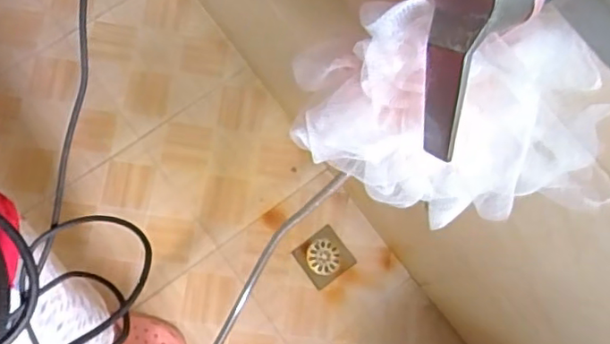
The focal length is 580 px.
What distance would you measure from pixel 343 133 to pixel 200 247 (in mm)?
872

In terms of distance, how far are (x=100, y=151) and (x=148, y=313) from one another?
35.6cm

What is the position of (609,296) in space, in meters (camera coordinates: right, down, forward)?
(0.326, 0.133, 0.621)

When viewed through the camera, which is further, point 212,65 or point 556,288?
point 212,65

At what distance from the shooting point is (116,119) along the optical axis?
1.26m

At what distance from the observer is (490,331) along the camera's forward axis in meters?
1.09

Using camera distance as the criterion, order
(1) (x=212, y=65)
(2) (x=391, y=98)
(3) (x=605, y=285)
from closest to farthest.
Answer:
(2) (x=391, y=98) < (3) (x=605, y=285) < (1) (x=212, y=65)

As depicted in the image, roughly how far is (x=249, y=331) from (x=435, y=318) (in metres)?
0.39

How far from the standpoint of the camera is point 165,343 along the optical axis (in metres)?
1.13

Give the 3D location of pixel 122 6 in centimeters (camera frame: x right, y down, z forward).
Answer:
(-40.7, -36.7, 129.1)

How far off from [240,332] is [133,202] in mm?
355

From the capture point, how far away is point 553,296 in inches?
28.49

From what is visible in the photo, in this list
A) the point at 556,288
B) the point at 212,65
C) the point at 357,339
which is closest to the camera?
the point at 556,288

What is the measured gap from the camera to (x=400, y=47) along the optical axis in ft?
1.19

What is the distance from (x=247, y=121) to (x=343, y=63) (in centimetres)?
88.1

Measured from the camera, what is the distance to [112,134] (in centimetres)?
125.0

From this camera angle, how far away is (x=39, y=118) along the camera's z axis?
1.25 m

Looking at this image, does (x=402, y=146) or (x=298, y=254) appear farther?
(x=298, y=254)

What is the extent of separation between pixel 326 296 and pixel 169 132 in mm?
491

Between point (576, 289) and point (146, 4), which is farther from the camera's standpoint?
point (146, 4)

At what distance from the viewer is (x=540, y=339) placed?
0.85m

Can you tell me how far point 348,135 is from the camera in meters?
0.40

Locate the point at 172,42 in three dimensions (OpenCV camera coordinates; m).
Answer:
(-0.299, -0.291, 1.305)
